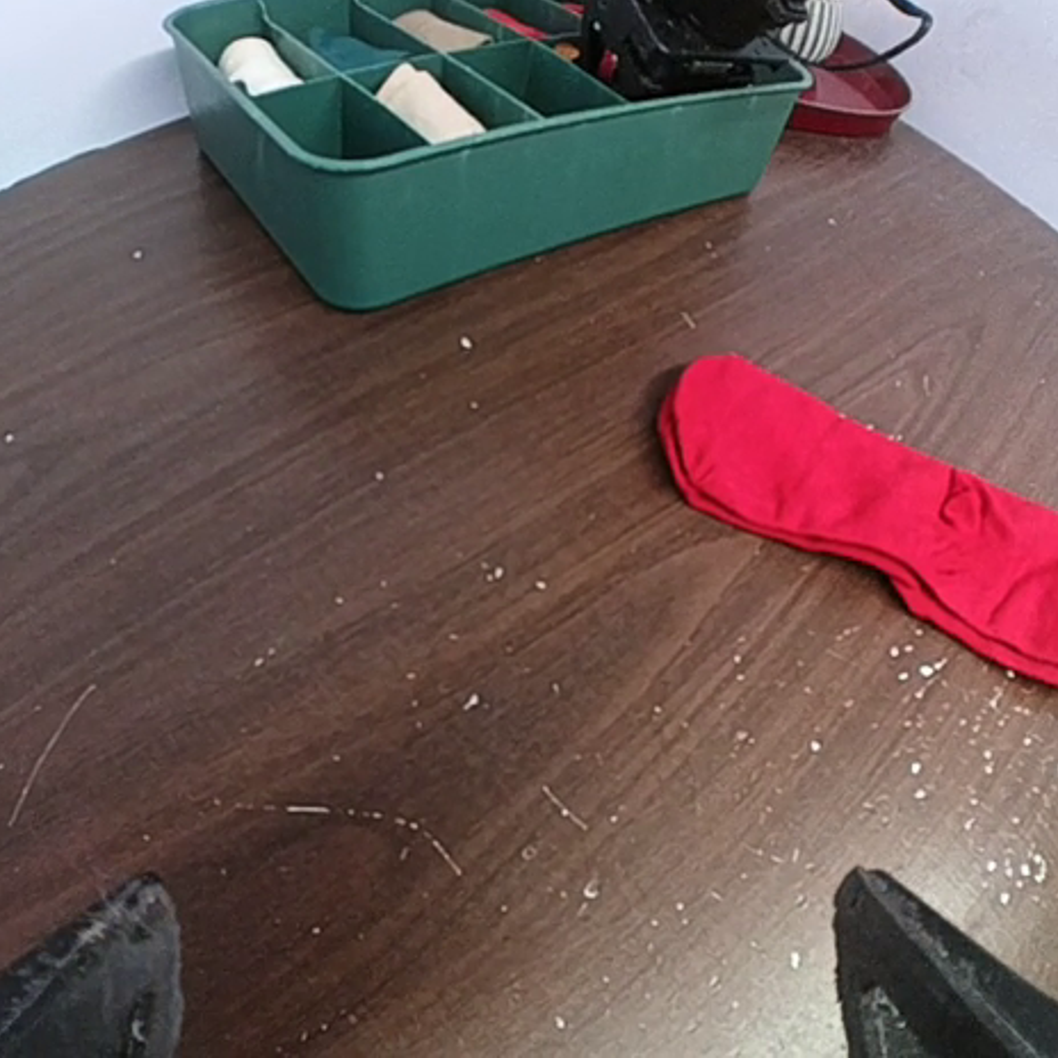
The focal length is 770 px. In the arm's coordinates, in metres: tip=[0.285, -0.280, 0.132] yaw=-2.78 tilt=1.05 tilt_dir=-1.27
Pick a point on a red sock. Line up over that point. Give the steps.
Red sock: pixel (988, 566)
Where the gripper would land: (465, 965)
Error right in the image ≈ 0.212 m
Error up in the image ≈ 0.137 m
Image right, in the arm's axes = (cos(yaw), sin(yaw)) = (cos(-2.78), sin(-2.78)) = (-0.935, -0.354)
Image up, in the arm's axes = (-sin(yaw), cos(yaw)) = (0.354, -0.935)
Move = error right × image right + error up × image up = 0.212 × (-0.935, -0.354) + 0.137 × (0.354, -0.935) = (-0.150, -0.203) m
New position = tip + move = (0.285, -0.280) + (-0.150, -0.203) = (0.135, -0.483) m
Length of the move = √((-0.150)² + (-0.203)²) = 0.252 m
Lined up before the move (within 0.02 m)? 0.252 ≥ 0.02, so no
